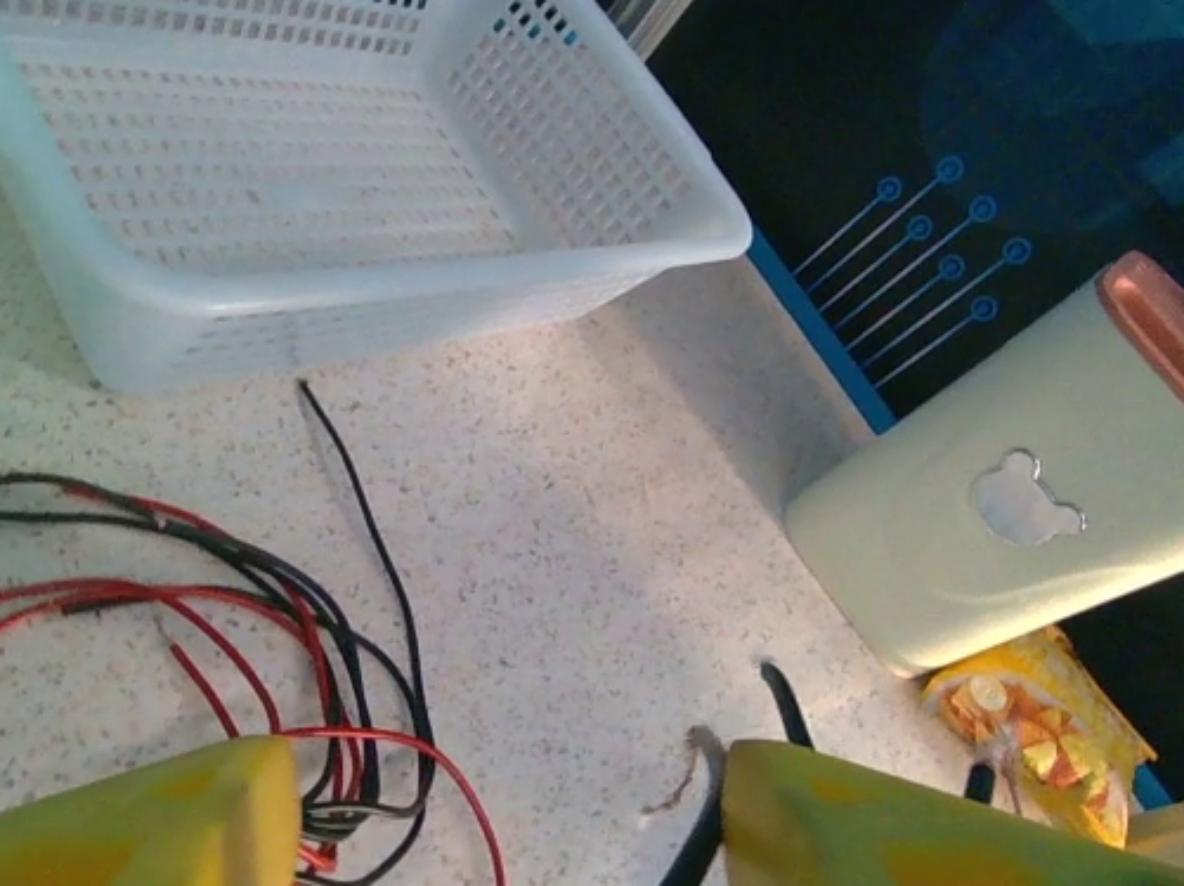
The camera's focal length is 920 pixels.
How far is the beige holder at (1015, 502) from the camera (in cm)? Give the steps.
Physical size: about 12.0 cm
Opposite edges: (961, 381), (1119, 596)
Apparent size = sqrt((1119 - 961)^2 + (596 - 381)^2) = 267 px
Depth = focal length * physical size / apparent size = 920 * 12.0 / 267 = 41.3 cm
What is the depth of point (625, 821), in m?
0.36
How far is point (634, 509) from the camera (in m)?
0.47
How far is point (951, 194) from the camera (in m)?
0.64
